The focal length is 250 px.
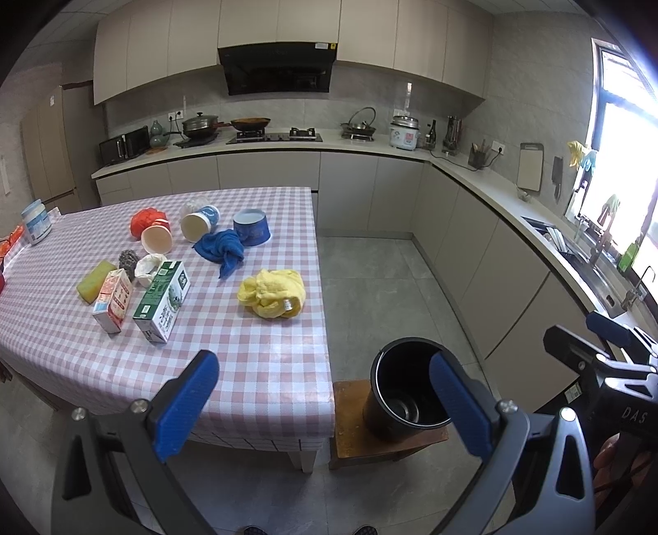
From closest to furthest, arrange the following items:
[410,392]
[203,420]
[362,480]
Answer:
[203,420] < [410,392] < [362,480]

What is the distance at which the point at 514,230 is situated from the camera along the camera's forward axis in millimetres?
957

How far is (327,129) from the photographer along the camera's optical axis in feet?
6.577

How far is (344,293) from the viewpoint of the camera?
1665 mm

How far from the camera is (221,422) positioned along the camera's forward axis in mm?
254

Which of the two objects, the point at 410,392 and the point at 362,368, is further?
the point at 362,368

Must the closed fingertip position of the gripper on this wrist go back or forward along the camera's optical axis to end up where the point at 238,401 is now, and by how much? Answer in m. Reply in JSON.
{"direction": "forward", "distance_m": 0.130}

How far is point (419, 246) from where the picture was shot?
6.773ft

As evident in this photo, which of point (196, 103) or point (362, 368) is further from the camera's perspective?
point (196, 103)

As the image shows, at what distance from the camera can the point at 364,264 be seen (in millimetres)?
1921

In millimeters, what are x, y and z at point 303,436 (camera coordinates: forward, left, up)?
(268, 23, -191)

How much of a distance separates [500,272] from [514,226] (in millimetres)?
256

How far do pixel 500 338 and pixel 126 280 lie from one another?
152.8 centimetres

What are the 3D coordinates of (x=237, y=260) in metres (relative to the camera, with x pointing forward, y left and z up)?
(0.442, 0.156, 0.038)

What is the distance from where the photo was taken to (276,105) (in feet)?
5.915

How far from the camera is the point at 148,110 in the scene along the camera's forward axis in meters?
1.578

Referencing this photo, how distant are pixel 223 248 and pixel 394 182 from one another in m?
1.759

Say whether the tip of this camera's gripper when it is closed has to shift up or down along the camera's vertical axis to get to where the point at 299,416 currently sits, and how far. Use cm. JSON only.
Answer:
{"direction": "down", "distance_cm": 11.9}

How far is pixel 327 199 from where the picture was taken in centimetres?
191.8

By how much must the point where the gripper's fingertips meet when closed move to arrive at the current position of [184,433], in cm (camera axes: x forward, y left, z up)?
(-6.0, 5.1, -2.2)

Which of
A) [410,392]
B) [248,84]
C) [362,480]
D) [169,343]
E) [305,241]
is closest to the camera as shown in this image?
[169,343]

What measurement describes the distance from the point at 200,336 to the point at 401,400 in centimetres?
64.3

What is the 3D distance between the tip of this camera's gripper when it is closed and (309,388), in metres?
0.178

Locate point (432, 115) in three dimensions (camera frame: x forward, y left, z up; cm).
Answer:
(187.5, -107.7, 161.7)

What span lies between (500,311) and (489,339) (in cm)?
18.4

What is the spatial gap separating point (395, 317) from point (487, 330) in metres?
0.597

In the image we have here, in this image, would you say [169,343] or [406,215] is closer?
[169,343]
